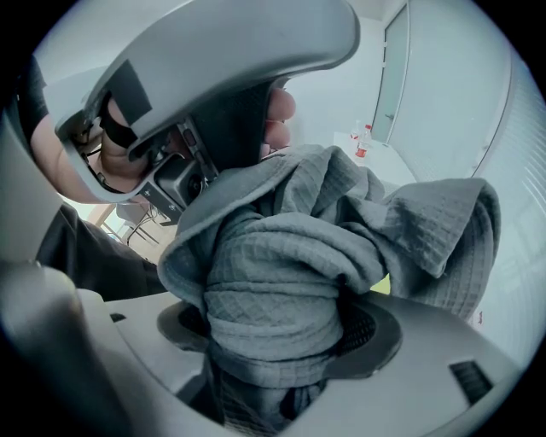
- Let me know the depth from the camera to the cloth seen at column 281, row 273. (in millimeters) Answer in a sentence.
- The cloth seen at column 281, row 273 has a depth from the camera of 61 millimeters.
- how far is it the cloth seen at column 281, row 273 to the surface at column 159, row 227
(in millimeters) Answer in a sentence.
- The cloth seen at column 281, row 273 and the surface at column 159, row 227 sit about 2223 millimeters from each other.
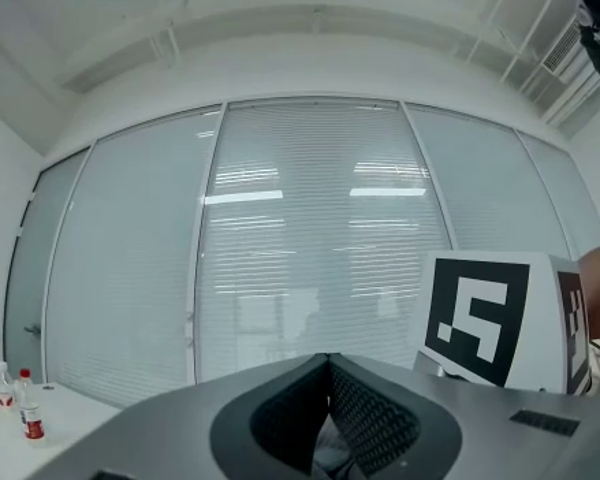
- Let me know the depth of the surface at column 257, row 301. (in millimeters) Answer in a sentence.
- The surface at column 257, row 301 has a depth from the camera of 758 millimeters.
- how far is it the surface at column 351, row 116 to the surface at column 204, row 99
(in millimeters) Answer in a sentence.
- The surface at column 351, row 116 and the surface at column 204, row 99 sit about 951 millimeters from each other.
